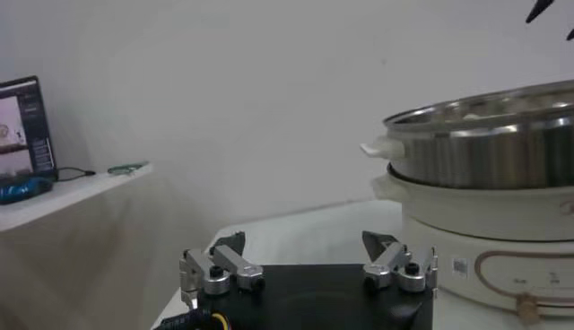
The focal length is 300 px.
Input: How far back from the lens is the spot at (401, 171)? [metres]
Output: about 0.39 meters
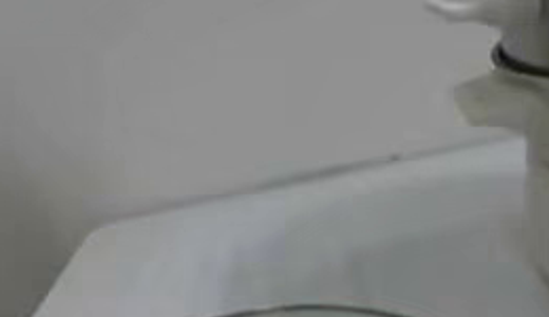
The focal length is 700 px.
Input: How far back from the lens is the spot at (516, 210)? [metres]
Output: about 0.58 meters
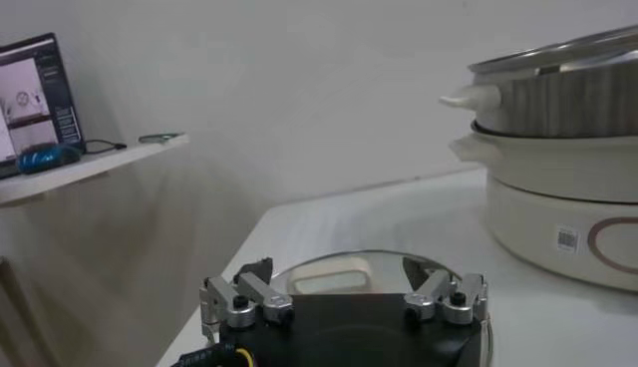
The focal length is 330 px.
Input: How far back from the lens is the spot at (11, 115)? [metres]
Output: about 0.71 meters
